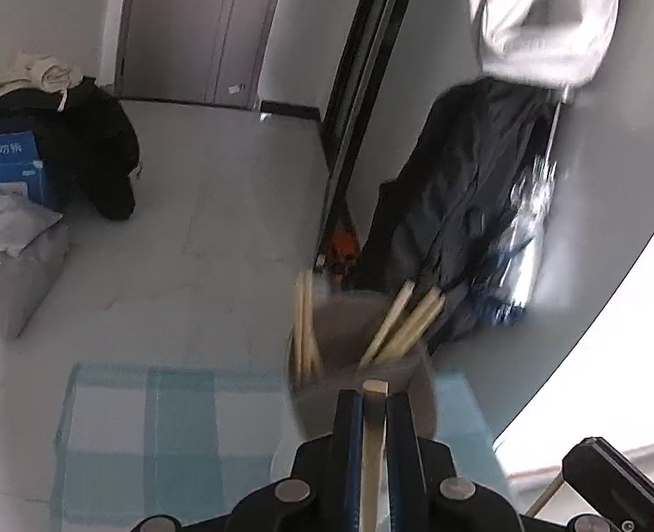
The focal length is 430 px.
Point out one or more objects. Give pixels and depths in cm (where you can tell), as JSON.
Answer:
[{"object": "grey cup", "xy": [357, 375]}, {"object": "checked tablecloth", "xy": [176, 440], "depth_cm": 36.0}, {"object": "blue box", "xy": [7, 165]}]

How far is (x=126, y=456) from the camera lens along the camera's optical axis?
0.331 meters

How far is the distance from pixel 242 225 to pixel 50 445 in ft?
3.059

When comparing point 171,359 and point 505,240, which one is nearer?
point 505,240

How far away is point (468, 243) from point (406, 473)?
522 millimetres

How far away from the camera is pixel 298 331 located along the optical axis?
0.269 metres

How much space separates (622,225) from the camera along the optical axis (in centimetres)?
40.5

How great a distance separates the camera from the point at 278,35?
84.80 inches

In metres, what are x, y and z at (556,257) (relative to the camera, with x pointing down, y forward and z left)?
(-0.015, 0.513, -0.300)

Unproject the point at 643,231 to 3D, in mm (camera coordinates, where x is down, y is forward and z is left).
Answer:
(-44, 374, -336)

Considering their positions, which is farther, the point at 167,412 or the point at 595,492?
the point at 167,412

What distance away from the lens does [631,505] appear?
10.7 centimetres

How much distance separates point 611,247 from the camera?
0.421 meters

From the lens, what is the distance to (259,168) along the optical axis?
1.804 m

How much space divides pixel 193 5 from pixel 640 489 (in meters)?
2.548

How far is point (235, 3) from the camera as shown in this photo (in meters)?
2.006

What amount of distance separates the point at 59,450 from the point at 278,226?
120.2 centimetres
